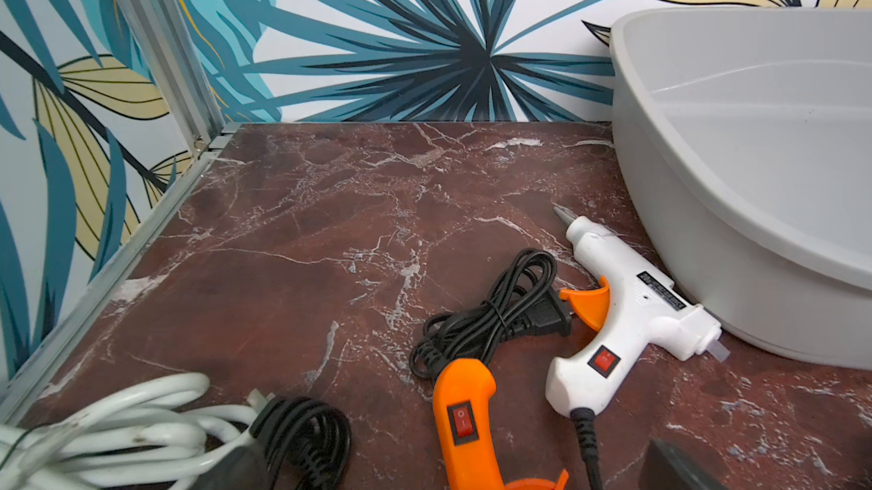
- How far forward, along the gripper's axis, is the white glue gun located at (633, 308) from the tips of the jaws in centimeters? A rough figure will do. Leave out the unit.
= 12
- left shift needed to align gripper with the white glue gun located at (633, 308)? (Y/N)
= N
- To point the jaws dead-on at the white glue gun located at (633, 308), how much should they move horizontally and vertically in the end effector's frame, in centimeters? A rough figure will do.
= 10 right / 5 down
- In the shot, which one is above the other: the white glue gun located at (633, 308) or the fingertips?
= the white glue gun located at (633, 308)
